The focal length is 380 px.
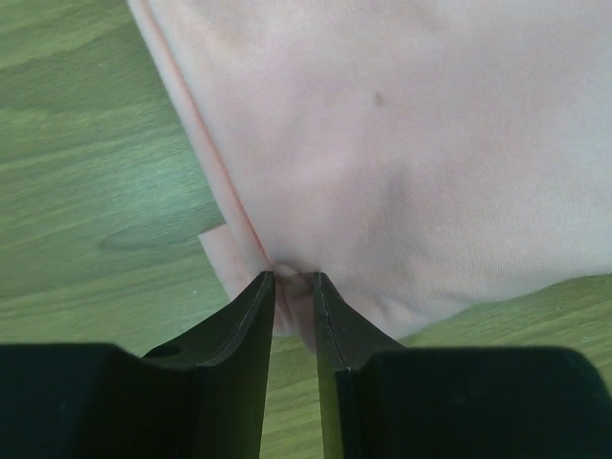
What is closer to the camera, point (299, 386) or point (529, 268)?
point (529, 268)

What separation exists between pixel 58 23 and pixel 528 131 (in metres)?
0.189

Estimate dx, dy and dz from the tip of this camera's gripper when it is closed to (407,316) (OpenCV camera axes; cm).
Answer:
(4.8, 1.6, 0.8)

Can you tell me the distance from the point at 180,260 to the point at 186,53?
0.086m

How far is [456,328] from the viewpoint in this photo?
0.582 ft

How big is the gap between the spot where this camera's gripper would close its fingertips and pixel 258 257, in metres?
0.018

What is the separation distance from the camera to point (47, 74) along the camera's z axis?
5.93 inches

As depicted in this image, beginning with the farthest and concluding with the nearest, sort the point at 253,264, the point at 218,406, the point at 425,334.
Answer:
the point at 425,334, the point at 253,264, the point at 218,406

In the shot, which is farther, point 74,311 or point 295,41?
point 74,311

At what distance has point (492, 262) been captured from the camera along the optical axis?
14.6 centimetres

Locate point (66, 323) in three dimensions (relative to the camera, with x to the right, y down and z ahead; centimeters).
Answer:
(-11.4, 4.2, 17.5)

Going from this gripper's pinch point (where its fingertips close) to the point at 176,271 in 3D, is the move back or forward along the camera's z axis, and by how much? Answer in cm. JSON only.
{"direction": "forward", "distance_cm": 2.0}

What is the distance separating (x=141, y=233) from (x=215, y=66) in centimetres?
7.9

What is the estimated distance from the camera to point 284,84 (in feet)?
0.453

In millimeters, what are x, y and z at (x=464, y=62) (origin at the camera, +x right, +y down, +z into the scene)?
(58, -64, 138)

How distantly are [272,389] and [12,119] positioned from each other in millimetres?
165

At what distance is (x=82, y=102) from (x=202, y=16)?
2.53 inches

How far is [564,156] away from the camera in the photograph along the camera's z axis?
14.3cm

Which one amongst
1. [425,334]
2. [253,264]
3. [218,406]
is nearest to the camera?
[218,406]

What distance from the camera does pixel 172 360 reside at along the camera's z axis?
0.066 metres

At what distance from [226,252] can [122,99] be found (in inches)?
3.00

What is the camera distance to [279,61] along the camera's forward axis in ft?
0.446

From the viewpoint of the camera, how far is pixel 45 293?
6.74 inches

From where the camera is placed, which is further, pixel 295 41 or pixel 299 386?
pixel 299 386

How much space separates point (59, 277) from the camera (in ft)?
0.556

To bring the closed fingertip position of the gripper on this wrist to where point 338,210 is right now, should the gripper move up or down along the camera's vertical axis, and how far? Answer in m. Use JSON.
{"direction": "up", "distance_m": 0.028}

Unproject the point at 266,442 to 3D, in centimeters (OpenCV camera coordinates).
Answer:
(-2.2, 10.6, 19.0)
